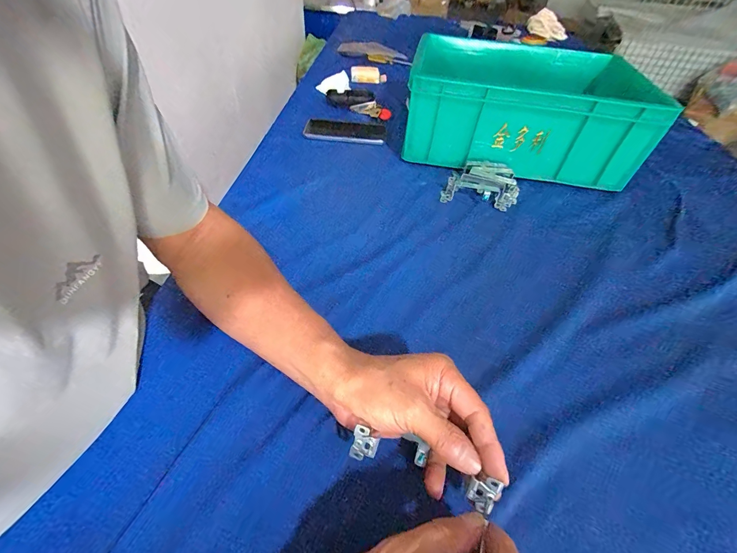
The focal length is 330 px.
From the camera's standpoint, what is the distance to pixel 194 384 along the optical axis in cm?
34.1

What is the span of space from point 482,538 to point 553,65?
868 mm

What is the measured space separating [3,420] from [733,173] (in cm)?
110.1

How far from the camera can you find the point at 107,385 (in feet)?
0.896

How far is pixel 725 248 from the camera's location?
1.624ft

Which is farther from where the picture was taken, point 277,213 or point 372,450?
point 277,213

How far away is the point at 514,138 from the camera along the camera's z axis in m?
0.565

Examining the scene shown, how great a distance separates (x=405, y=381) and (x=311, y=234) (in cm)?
49.3

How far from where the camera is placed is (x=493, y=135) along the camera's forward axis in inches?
22.23

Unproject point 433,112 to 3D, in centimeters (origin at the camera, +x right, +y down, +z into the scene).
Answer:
(10.9, -27.6, 55.6)

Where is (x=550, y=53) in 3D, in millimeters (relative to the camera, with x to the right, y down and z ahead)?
(390, -479, 711)

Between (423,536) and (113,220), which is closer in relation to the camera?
(423,536)

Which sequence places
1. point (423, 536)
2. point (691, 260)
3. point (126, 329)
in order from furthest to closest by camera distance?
point (691, 260)
point (126, 329)
point (423, 536)

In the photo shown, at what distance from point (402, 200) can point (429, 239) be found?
3.58 inches

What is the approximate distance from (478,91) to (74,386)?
23.33 inches

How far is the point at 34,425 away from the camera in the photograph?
0.217 m

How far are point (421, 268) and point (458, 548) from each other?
18.81 inches

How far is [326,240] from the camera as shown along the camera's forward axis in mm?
677

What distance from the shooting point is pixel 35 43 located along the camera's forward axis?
0.173 m

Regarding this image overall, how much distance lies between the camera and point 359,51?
1.045 m

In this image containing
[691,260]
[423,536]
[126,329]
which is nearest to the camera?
[423,536]

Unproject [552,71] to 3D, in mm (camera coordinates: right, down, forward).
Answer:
(400, -447, 723)

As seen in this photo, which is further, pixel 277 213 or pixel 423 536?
pixel 277 213
